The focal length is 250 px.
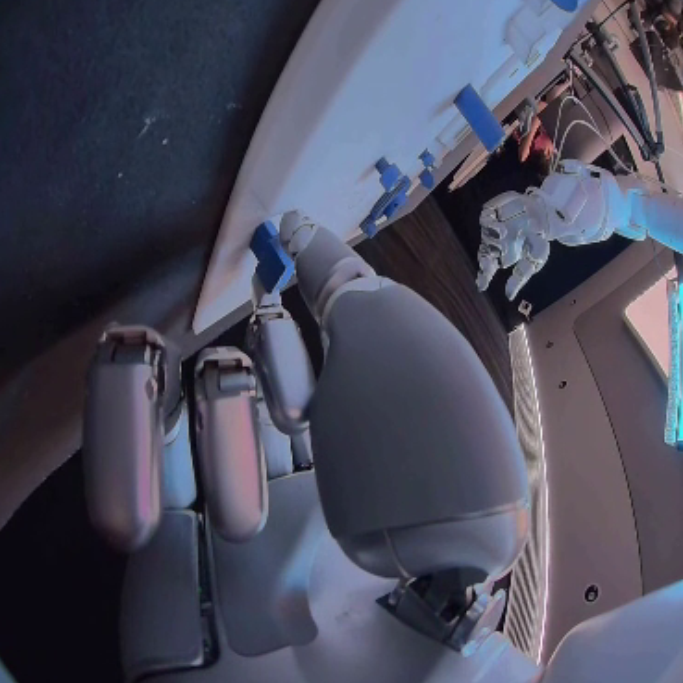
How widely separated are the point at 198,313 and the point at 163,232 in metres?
0.076

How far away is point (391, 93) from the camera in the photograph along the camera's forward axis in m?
0.075

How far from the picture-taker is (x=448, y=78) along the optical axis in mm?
91

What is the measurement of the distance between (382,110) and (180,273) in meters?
0.110

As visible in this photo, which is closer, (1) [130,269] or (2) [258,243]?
(1) [130,269]

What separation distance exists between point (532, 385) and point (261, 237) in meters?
2.704

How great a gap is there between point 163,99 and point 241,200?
0.050 meters

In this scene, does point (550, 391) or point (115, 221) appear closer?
point (115, 221)

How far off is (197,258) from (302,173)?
0.063m

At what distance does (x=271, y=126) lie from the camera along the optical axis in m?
0.070

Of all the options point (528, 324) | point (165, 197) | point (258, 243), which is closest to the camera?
point (165, 197)

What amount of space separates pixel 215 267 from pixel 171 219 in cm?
4.3

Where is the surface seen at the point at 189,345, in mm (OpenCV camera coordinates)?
(-127, 4, 187)

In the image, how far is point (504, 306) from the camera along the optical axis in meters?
2.716

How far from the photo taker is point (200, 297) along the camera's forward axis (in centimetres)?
13.6

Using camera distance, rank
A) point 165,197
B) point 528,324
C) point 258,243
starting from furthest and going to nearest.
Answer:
point 528,324 > point 258,243 > point 165,197

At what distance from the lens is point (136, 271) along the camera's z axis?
0.077 m

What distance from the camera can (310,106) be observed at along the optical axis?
0.063 m

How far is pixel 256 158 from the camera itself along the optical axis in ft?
0.256

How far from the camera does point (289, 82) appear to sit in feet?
0.194

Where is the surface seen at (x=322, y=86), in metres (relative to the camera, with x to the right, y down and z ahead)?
(-0.005, -0.060, 0.058)

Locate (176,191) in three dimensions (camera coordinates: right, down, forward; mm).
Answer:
(-56, -41, 68)

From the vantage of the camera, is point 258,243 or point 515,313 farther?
point 515,313
